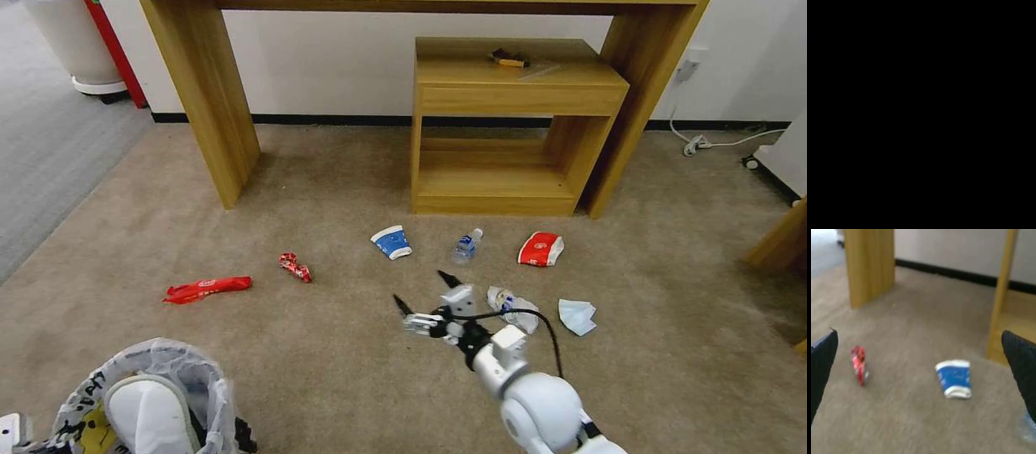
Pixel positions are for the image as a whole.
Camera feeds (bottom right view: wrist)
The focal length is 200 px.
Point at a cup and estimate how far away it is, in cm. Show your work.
Location: (955, 378)
Endpoints: (952, 360), (954, 397)
Size in pixels = sqrt((954 - 952)^2 + (397 - 360)^2) = 37 px
Actual size: about 11.3 cm
Depth = focal length * actual size / size in pixels = 200 * 11.3 / 37 = 61.1 cm
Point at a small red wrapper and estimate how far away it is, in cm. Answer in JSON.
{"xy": [859, 363], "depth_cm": 65.8}
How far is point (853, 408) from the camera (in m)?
0.570
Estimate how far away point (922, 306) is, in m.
1.038
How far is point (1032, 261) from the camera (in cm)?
108.8
